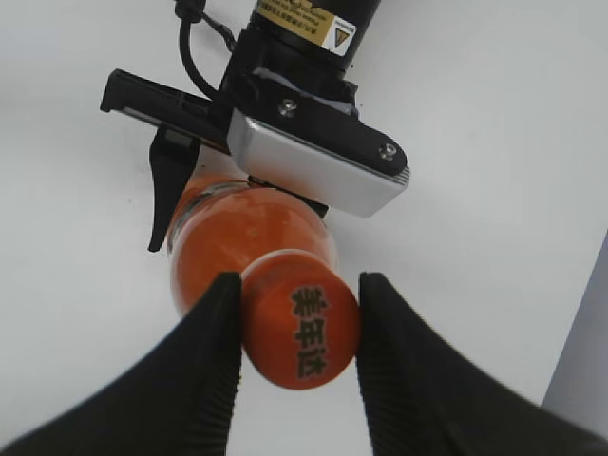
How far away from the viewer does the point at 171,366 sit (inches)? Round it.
approximately 3 in
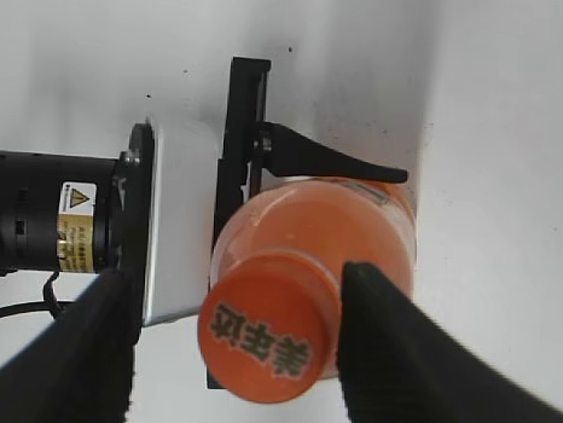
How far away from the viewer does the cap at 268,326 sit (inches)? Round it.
approximately 5 in
